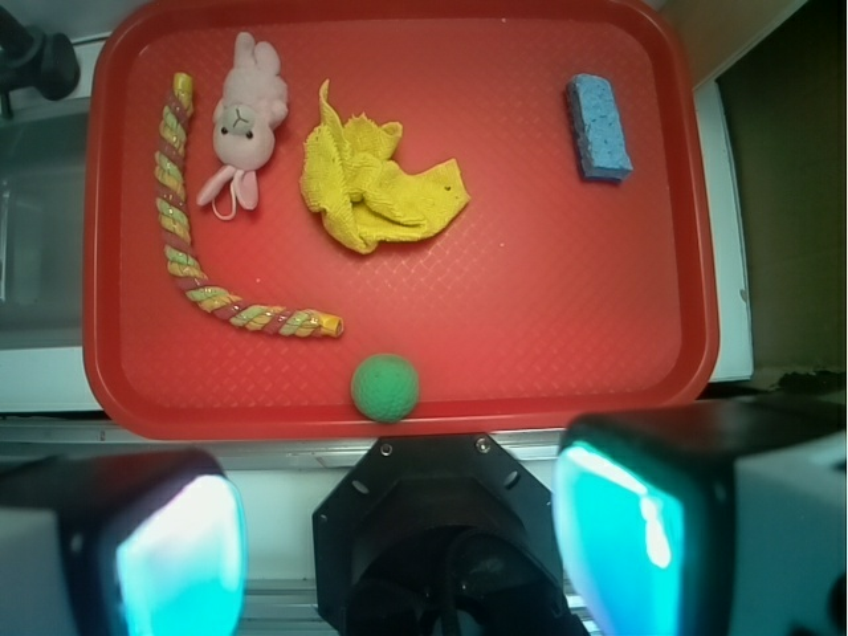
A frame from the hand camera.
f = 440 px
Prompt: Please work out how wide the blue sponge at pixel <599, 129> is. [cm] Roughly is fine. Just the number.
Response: 3

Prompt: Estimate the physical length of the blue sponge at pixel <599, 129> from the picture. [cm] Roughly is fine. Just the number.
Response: 7

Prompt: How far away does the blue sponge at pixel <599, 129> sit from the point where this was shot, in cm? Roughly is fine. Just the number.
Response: 28

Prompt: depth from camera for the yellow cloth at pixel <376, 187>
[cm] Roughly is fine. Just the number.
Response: 26

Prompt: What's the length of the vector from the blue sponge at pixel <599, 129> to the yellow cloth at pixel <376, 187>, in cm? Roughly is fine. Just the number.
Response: 16

